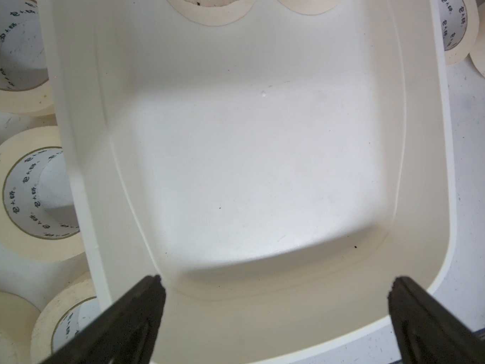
Measured only along the gripper's pointing direction, how far away from the fingertips is the masking-tape roll located at x=20, y=223?
1: 7 inches
2: 11 inches
3: 3 inches
4: 4 inches
4: 4 inches
Is the masking-tape roll located at x=20, y=223 on the gripper's right or left side?
1: left
2: right
1: left
